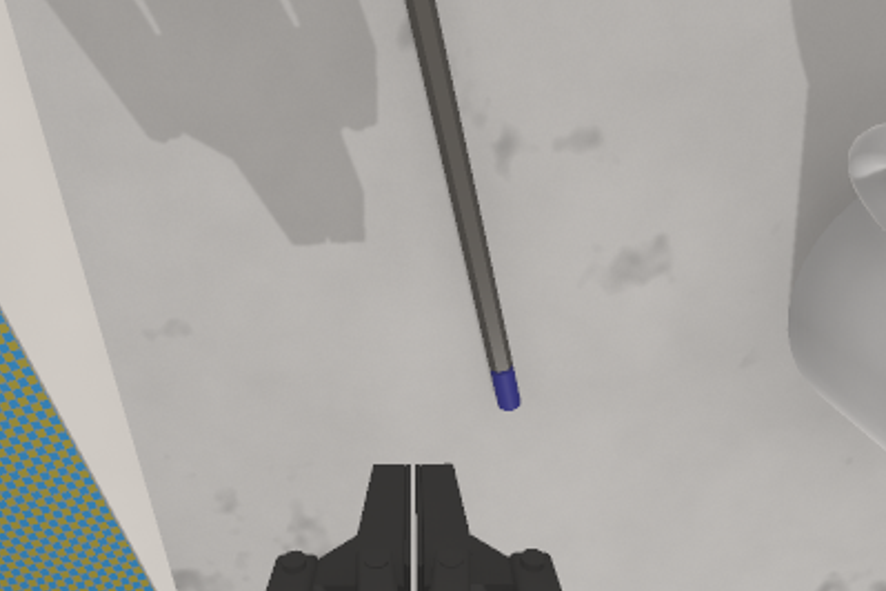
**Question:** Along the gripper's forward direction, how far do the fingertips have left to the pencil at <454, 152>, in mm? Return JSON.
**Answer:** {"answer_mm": 50}

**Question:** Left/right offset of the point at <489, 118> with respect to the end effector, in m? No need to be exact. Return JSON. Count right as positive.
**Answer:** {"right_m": 0.02}

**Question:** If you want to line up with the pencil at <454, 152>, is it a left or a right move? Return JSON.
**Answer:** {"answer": "right"}

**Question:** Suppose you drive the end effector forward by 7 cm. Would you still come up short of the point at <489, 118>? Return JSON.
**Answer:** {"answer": false}

